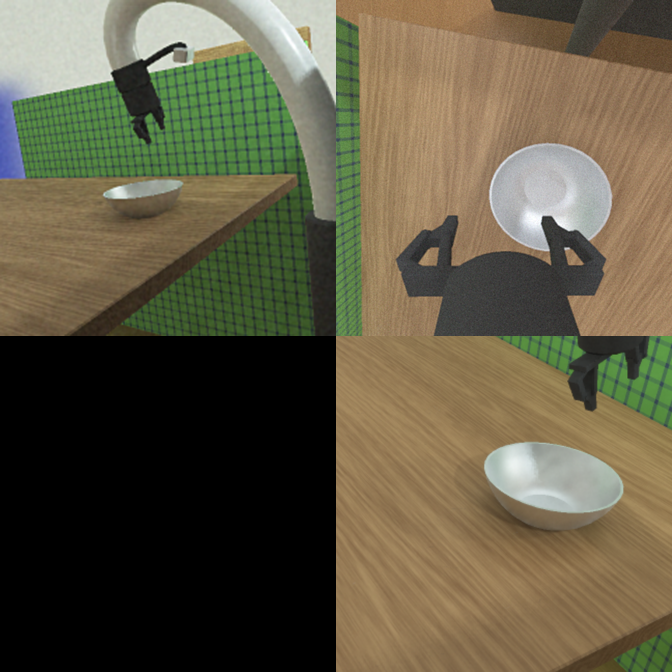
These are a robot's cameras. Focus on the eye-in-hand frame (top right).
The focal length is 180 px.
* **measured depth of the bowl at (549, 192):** 12 in
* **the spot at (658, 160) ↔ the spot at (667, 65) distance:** 31 in
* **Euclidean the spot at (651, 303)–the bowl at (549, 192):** 10 in
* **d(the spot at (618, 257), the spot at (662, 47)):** 35 in
